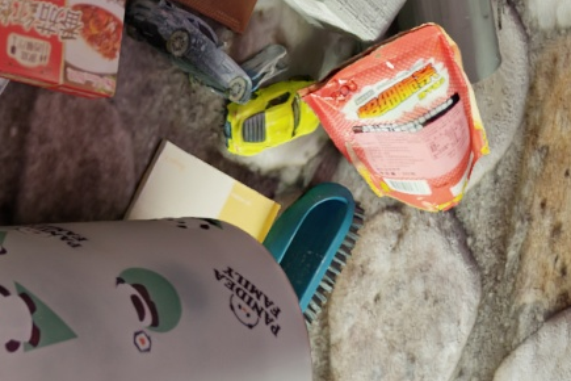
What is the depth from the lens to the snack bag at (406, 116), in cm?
99.2
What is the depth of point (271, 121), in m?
0.94
